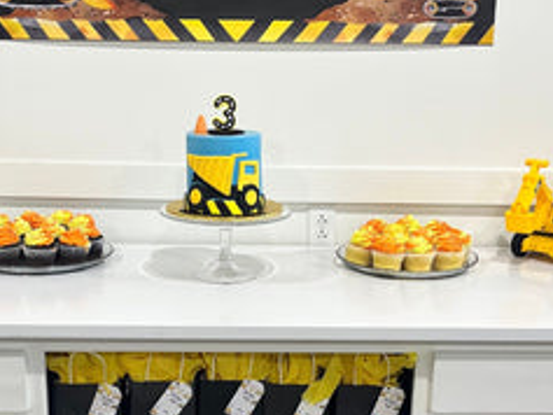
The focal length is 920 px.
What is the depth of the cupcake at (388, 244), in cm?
190.8
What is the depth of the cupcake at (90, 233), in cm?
197.8
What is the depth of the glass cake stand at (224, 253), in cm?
193.1
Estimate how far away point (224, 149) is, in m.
1.84
